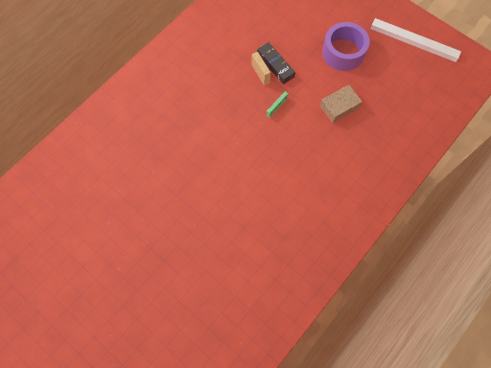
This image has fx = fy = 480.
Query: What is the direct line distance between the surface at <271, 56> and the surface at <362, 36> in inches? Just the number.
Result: 8.3
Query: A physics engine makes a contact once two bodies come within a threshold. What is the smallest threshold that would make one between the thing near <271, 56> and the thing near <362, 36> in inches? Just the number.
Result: 3.4
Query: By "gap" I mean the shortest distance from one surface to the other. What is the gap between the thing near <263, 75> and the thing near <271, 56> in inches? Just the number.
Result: 0.5
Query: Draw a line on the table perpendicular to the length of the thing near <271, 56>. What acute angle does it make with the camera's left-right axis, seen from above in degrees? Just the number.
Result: 35
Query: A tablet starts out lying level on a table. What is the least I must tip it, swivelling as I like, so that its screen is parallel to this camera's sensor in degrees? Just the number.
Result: 20
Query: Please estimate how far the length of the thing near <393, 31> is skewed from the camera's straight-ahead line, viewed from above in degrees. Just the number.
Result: 62
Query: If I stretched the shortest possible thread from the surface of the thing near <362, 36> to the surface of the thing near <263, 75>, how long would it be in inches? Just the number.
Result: 5.7
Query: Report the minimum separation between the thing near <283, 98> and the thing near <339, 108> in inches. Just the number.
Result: 3.0
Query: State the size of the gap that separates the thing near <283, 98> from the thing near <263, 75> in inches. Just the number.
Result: 1.9
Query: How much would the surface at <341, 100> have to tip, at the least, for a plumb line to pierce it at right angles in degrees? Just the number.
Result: 0
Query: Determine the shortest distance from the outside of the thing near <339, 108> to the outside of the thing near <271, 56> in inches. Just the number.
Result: 3.7
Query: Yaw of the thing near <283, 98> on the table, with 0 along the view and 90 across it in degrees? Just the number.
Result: 42
